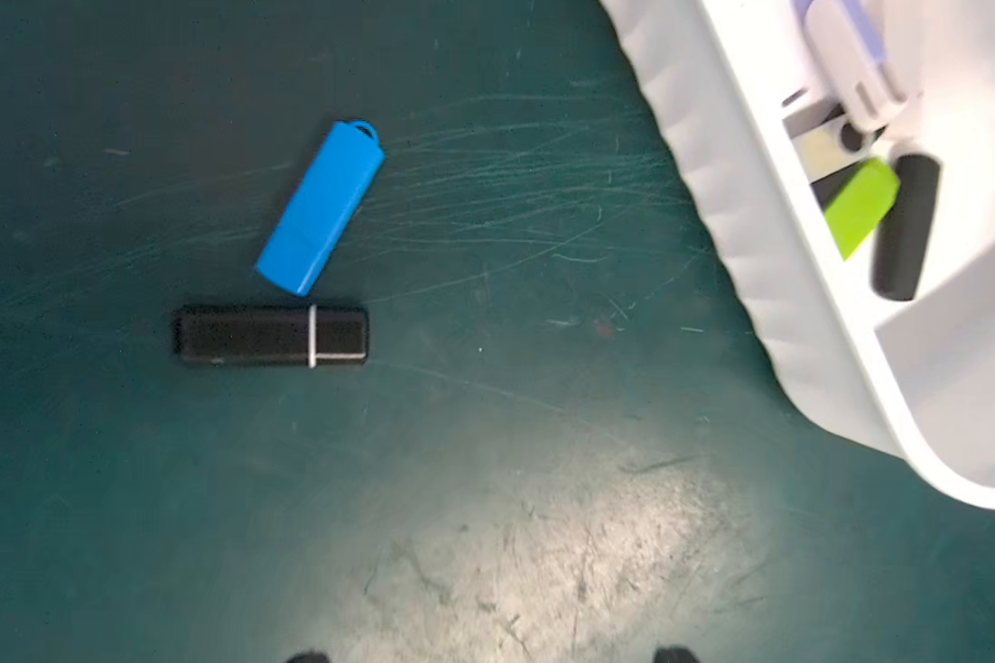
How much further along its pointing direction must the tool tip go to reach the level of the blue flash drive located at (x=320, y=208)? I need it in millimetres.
About 112 mm.
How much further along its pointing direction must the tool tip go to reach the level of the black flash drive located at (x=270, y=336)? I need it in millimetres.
About 93 mm.
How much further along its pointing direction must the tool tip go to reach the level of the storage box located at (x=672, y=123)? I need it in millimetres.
About 136 mm.
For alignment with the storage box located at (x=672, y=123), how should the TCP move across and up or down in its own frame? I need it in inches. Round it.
The in-plane displacement from the gripper axis to the storage box located at (x=672, y=123) amounts to 2 in right and 2 in up.
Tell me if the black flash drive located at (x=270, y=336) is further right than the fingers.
nope
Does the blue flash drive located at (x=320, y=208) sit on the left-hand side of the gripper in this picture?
yep
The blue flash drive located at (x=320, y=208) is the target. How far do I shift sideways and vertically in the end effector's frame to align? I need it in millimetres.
It's 54 mm left and 26 mm up in the gripper's frame.
